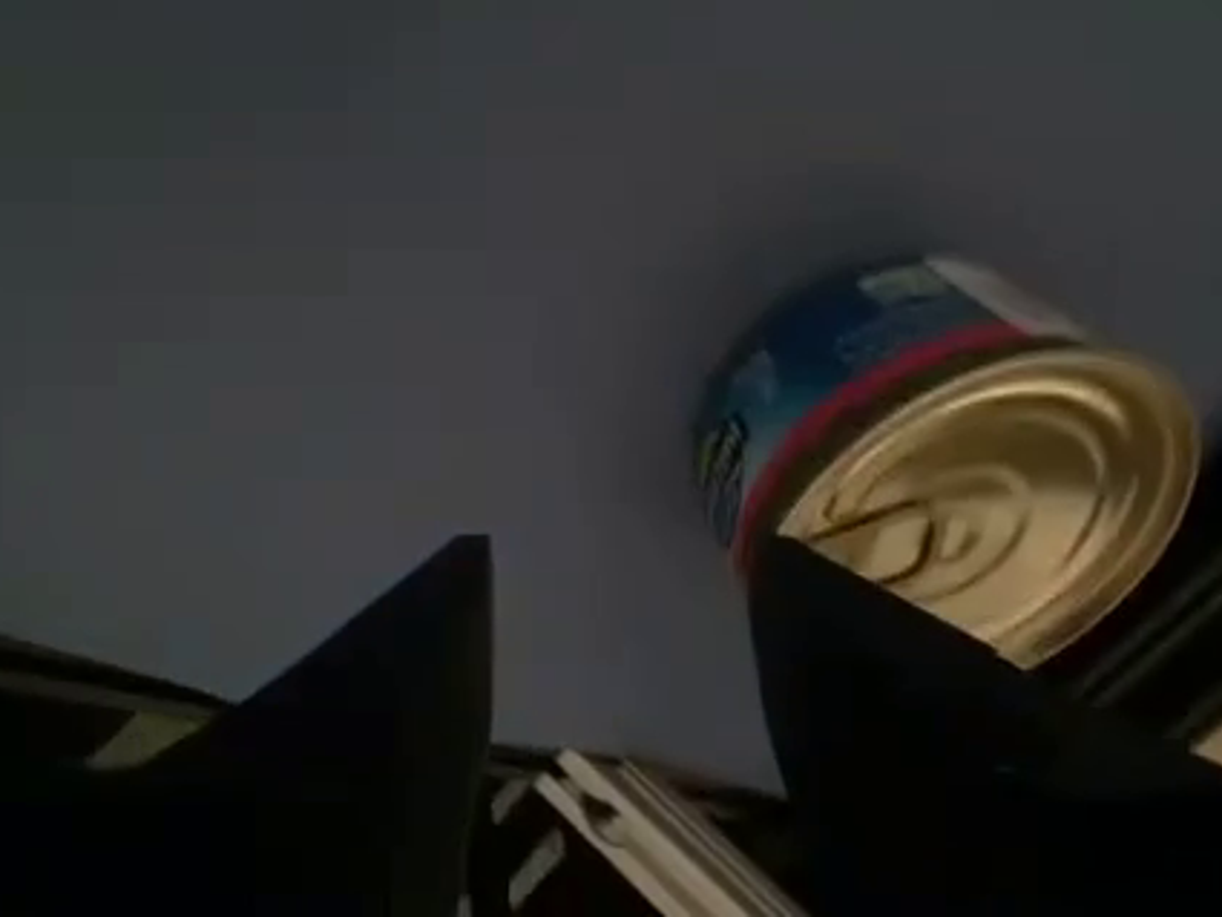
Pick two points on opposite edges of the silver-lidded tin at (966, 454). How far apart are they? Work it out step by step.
Actual size: about 8.8 cm
Edge pixels: (719, 371), (1174, 524)
Size in the image = sqrt((1174 - 719)^2 + (524 - 371)^2) = 480 px
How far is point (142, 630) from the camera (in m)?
0.195
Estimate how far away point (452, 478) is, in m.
0.187
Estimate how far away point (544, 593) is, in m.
0.210
